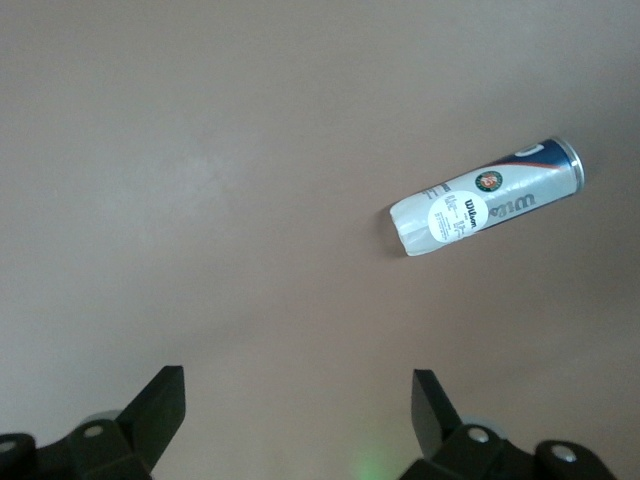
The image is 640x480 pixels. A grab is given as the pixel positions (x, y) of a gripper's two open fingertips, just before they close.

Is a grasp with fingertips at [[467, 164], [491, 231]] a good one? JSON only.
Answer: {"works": true}

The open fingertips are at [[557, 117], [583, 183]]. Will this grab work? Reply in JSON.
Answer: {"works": false, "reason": "slips"}

